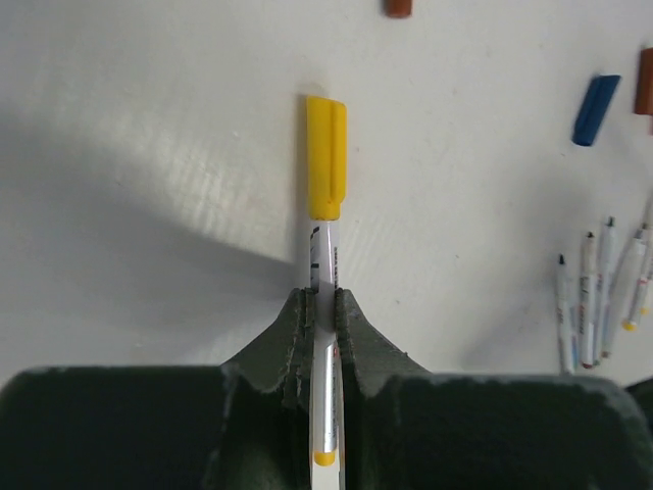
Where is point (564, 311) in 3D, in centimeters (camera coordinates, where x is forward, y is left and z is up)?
(28.5, -17.1, -4.5)

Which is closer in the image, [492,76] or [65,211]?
[65,211]

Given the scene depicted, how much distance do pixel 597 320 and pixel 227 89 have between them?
1.113 ft

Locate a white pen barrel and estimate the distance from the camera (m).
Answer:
(324, 260), 0.138 m

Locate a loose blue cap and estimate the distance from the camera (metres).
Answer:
(595, 110), 0.230 metres

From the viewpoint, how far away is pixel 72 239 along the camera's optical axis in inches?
4.28

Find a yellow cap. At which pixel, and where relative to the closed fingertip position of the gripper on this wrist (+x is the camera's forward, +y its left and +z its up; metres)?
[327, 158], offset (-0.019, 0.000, 0.047)

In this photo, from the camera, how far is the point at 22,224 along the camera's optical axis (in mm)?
102

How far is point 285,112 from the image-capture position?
13.3 centimetres

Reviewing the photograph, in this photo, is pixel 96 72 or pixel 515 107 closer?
pixel 96 72

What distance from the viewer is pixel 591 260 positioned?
29.0cm

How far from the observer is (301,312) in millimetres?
116

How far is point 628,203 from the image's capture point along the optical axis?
1.005 ft

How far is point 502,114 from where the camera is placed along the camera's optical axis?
196mm

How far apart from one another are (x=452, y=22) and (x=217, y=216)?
125mm

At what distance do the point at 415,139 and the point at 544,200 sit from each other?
4.59 inches

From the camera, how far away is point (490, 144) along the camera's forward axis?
196 millimetres

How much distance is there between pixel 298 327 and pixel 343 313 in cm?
1.9

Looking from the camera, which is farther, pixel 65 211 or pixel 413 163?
pixel 413 163

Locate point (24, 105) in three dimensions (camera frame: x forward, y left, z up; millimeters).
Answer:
(96, 73, 35)
